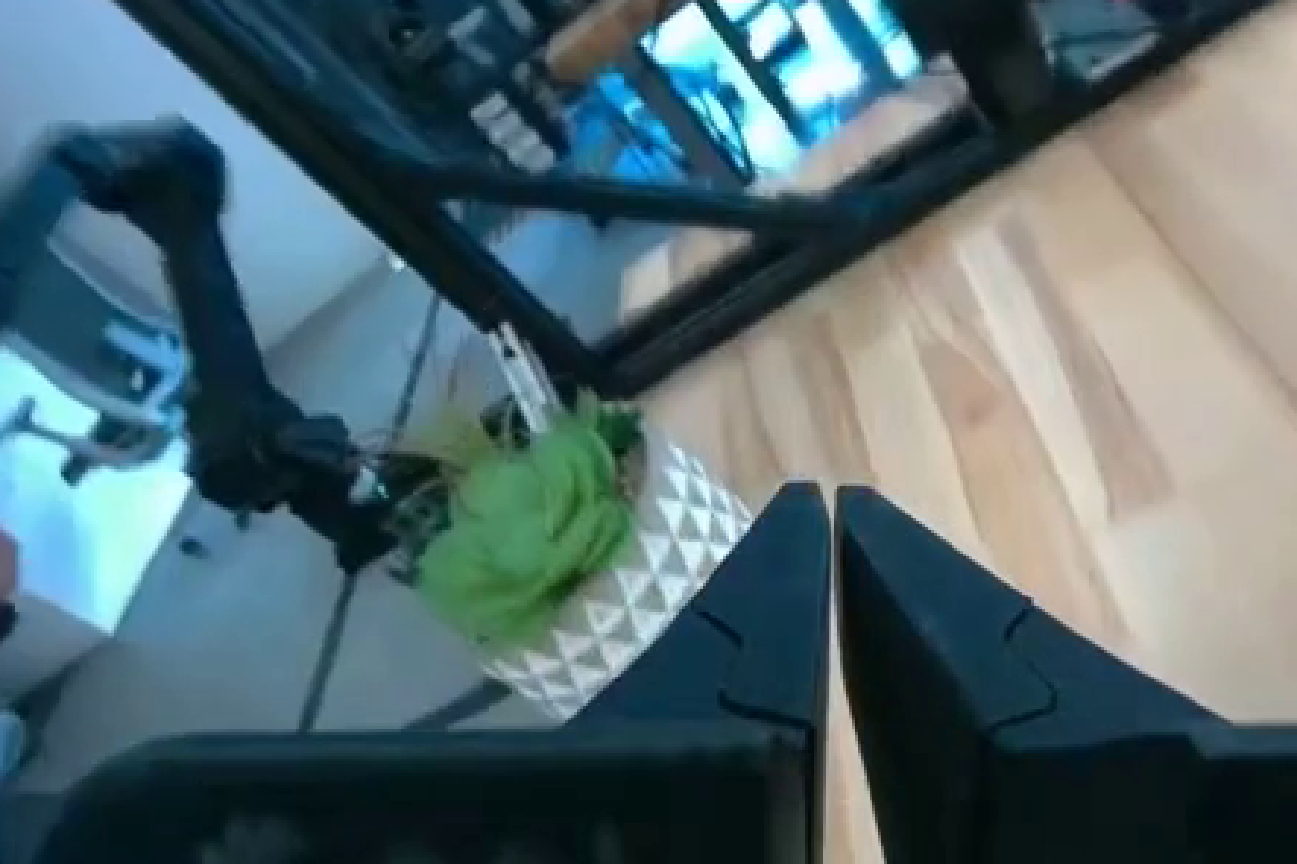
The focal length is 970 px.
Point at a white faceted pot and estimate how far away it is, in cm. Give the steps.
Pixel: (625, 604)
Edge pixels: (533, 700), (705, 470)
Span in the image = √((705 - 533)² + (700 - 470)²) = 287 px
Physical span ≈ 11.9 cm
Distance = focal length × physical span / span in the image = 970 × 11.9 / 287 = 40.2 cm
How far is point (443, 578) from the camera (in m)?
0.386
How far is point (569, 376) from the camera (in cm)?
67.8
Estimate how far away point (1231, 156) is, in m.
0.502
